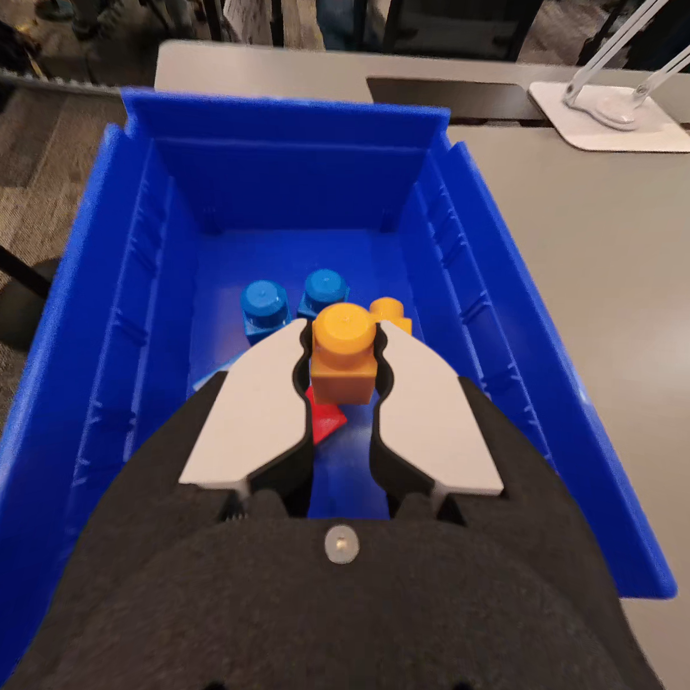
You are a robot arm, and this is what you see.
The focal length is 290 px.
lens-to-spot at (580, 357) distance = 257mm
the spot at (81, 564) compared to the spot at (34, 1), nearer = The spot at (81, 564)
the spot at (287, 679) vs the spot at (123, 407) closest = The spot at (287, 679)
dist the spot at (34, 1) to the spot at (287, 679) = 3373mm
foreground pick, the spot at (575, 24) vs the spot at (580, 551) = The spot at (580, 551)
